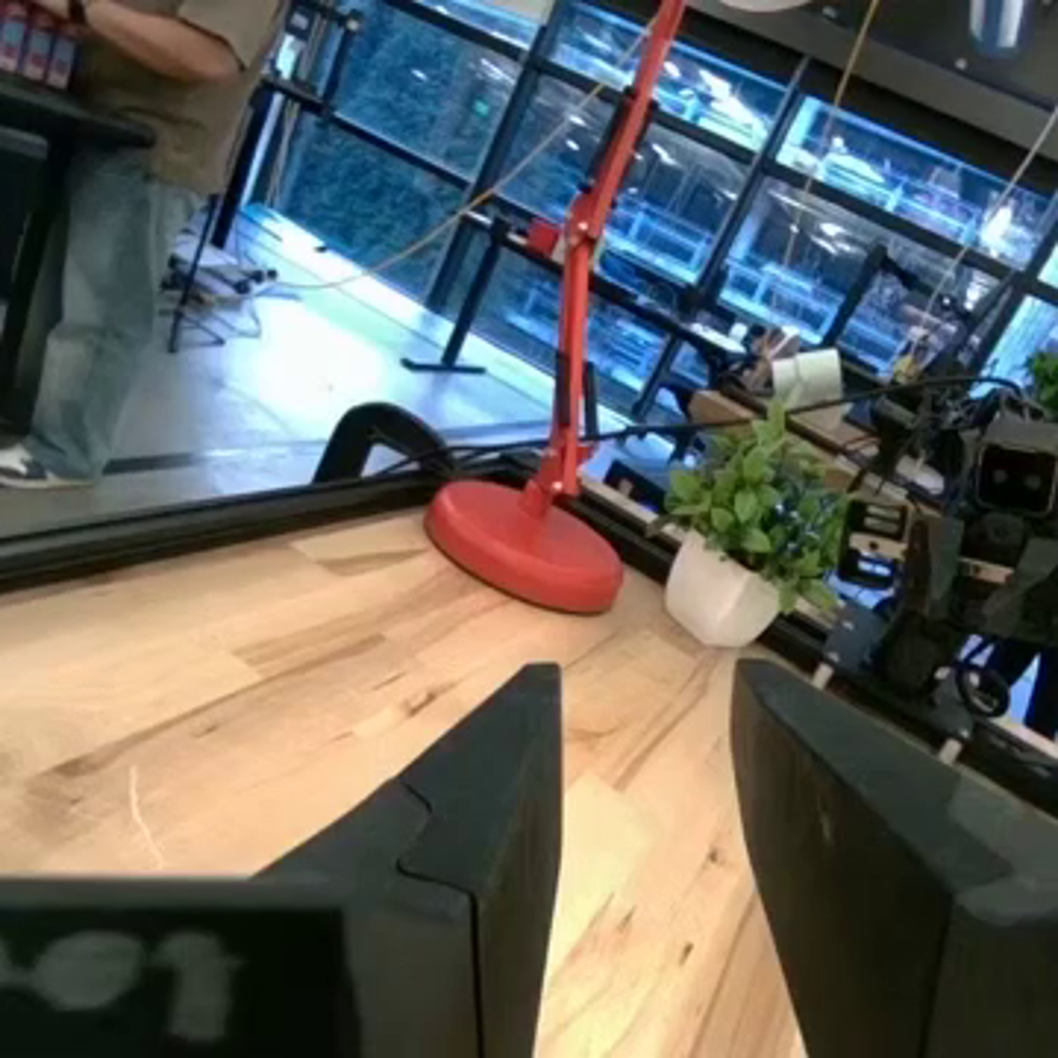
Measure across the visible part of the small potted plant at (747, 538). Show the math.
Real span ≈ 13.7 cm
Opposite edges: (668, 584), (832, 490)
Span in the image = √((832 − 668)² + (584 − 490)²) = 189 px
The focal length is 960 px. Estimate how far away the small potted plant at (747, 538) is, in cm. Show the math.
Distance from the camera = focal length × real span / span in the image = 960 × 13.7 / 189 = 69.6 cm
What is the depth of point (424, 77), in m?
4.664
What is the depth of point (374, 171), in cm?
481.1
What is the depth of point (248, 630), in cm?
45.6
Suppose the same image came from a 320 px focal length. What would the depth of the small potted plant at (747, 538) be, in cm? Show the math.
Distance from the camera = focal length × real span / span in the image = 320 × 13.7 / 189 = 23.2 cm
